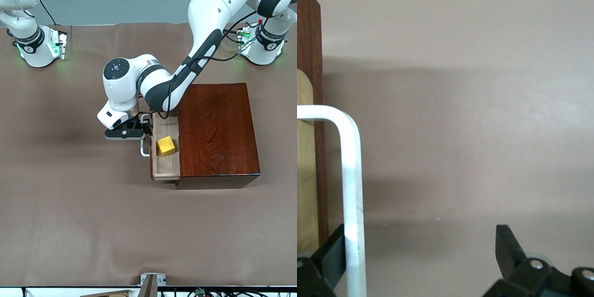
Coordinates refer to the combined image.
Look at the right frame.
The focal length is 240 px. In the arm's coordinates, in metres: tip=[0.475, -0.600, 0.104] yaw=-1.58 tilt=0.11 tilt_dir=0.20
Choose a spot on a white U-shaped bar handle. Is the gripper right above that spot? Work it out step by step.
White U-shaped bar handle: at (351, 186)
Where the gripper would land: (434, 208)
Error right in the image ≈ -0.036 m
Error up in the image ≈ 0.044 m
Image right, in the arm's axes = (cos(yaw), sin(yaw)) = (cos(-1.58), sin(-1.58)) = (-0.009, -1.000)
Image up, in the arm's axes = (-sin(yaw), cos(yaw)) = (1.000, -0.009)
Move = error right × image right + error up × image up = -0.036 × (-0.009, -1.000) + 0.044 × (1.000, -0.009) = (0.044, 0.036) m
Goal = tip + move = (0.475, -0.600) + (0.044, 0.036) = (0.519, -0.564) m
Distance to move = √(0.044² + 0.036²) = 0.057 m
Lined up (within 0.02 m)? 0.057 ≥ 0.02, so no
